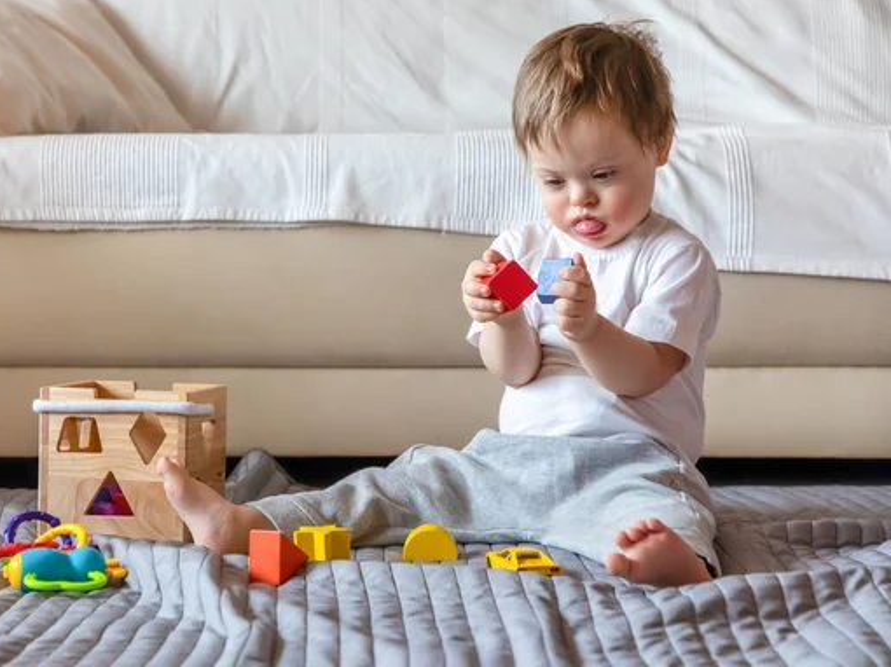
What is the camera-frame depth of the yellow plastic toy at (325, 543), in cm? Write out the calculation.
Opposite edges: (292, 541), (350, 536)
Physical size across the view: about 4.8 cm
Size in the image = sqrt((350 - 292)^2 + (541 - 536)^2) = 58 px
Focal length: about 2200 px
Distance = focal length * physical size / size in the image = 2200 * 4.8 / 58 = 182.1 cm
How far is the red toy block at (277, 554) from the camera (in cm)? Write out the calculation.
Opposite edges: (247, 558), (308, 559)
Physical size across the view: about 4.6 cm
Size in the image = sqrt((308 - 247)^2 + (559 - 558)^2) = 61 px
Distance = focal length * physical size / size in the image = 2200 * 4.6 / 61 = 165.9 cm
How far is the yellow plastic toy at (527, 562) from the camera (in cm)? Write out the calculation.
Opposite edges: (485, 558), (560, 566)
Physical size across the view: about 6.0 cm
Size in the image = sqrt((560 - 485)^2 + (566 - 558)^2) = 75 px
Distance = focal length * physical size / size in the image = 2200 * 6.0 / 75 = 176.0 cm
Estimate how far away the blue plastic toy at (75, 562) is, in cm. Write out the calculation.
Opposite edges: (2, 571), (127, 571)
Physical size across the view: about 9.9 cm
Size in the image = 127 - 2 = 125 px
Distance = focal length * physical size / size in the image = 2200 * 9.9 / 125 = 174.2 cm
